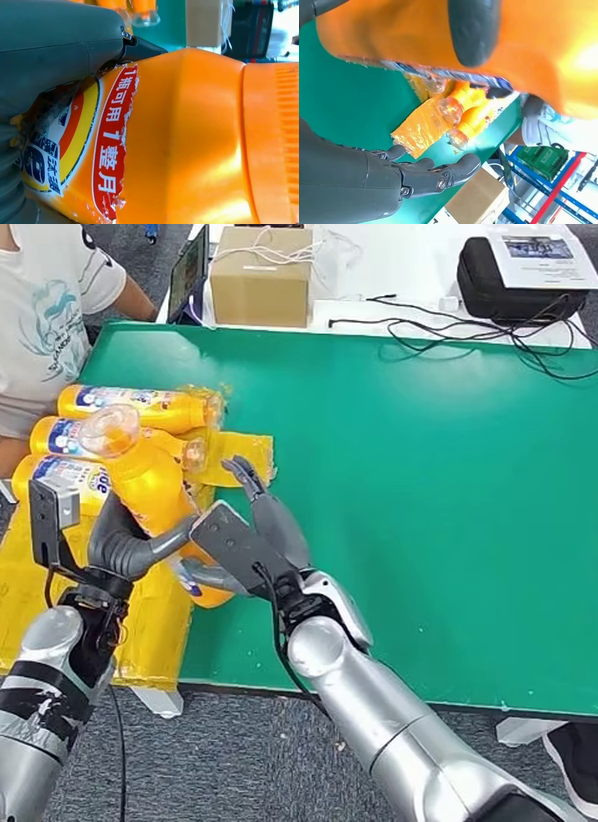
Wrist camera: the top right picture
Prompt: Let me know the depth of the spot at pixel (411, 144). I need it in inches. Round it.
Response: 18 in

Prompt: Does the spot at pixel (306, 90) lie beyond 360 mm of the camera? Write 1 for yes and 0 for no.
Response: 0

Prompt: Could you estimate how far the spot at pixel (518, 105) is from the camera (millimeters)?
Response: 767 mm

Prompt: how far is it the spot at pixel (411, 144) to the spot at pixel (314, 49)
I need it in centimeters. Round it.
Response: 28 cm

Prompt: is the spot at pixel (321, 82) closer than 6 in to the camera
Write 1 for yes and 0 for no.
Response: 0

